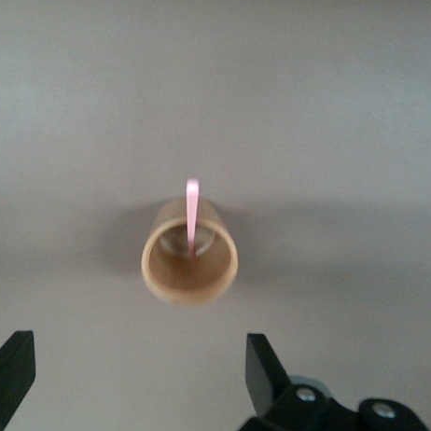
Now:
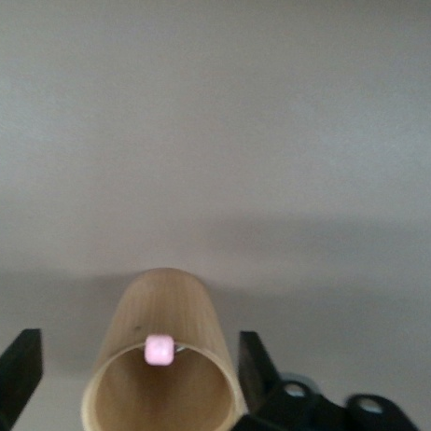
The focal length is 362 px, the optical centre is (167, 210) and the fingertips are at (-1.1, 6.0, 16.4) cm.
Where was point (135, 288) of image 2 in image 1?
[168, 206]
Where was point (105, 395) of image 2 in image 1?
[153, 262]
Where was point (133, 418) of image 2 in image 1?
[170, 279]
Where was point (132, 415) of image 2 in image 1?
[169, 278]
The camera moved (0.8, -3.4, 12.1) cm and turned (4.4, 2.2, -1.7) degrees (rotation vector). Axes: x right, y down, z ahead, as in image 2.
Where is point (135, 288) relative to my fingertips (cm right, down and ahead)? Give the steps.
Same point in image 1: (168, 206)
Lens distortion: small
Corrected for the turn = (168, 206) rotated by (-4.4, -2.2, 1.7) degrees = (154, 234)
Shift in y = 234 - 288 = -54 px
Pixels from centre = 234 - 210 = 24 px
Depth = (focal length × move down - pixels from centre × move ahead) / shift = (362 × (-3.4) - 24 × 12.1) / (-54) = (-1230.8 - 290.4) / (-54) = -1521.2 / (-54) = 28.2 cm
Right of the camera = (x - centre x) × depth / focal length = (135 - 167) × 28.2 / 362 = -2.5 cm
Down from the camera = (y - centre y) × depth / focal length = (288 - 210) × 28.2 / 362 = 6.1 cm
From the fingertips = (right, down, depth) - fingertips = (-2.5, 6.1, 28.2) - (-1.1, 6.0, 16.4) = (-1.4, 0.1, 11.8) cm
Between the fingers? no
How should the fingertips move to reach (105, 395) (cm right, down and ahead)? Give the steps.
Same point in image 1: (153, 262)
Lens distortion: small
Corrected for the turn = (153, 262) rotated by (-4.4, -2.2, 1.7) degrees = (137, 290)
Shift in y = 290 - 395 = -105 px
Pixels from centre = 290 - 210 = 80 px
Depth = (focal length × move down - pixels from centre × move ahead) / shift = (362 × (-3.4) - 80 × 12.1) / (-105) = (-1230.8 - 968) / (-105) = -2198.8 / (-105) = 20.9 cm
Right of the camera = (x - centre x) × depth / focal length = (105 - 167) × 20.9 / 362 = -3.6 cm
Down from the camera = (y - centre y) × depth / focal length = (395 - 210) × 20.9 / 362 = 10.7 cm
From the fingertips = (right, down, depth) - fingertips = (-3.6, 10.7, 20.9) - (-1.1, 6.0, 16.4) = (-2.5, 4.7, 4.5) cm
Between the fingers? no
